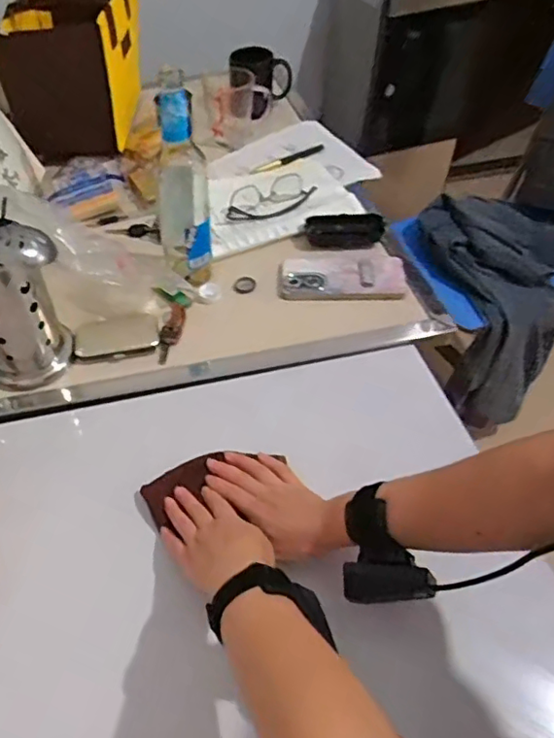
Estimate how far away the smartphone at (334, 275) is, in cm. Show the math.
Edge pixels: (278, 275), (406, 274)
True size across the line of sight ≈ 17.3 cm
Apparent size = √((406 - 278)² + (275 - 274)²) = 128 px
Focal length ≈ 580 px
Depth = focal length × true size / apparent size = 580 × 17.3 / 128 = 78.4 cm
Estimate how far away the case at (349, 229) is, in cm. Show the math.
Edge pixels: (302, 233), (385, 230)
True size across the line of sight ≈ 11.9 cm
Apparent size = √((385 - 302)² + (233 - 230)²) = 83 px
Depth = focal length × true size / apparent size = 580 × 11.9 / 83 = 83.2 cm
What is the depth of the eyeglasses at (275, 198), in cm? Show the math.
Edge pixels: (224, 210), (317, 189)
True size across the line of sight ≈ 14.2 cm
Apparent size = √((317 - 224)² + (210 - 189)²) = 95 px
Depth = focal length × true size / apparent size = 580 × 14.2 / 95 = 86.7 cm
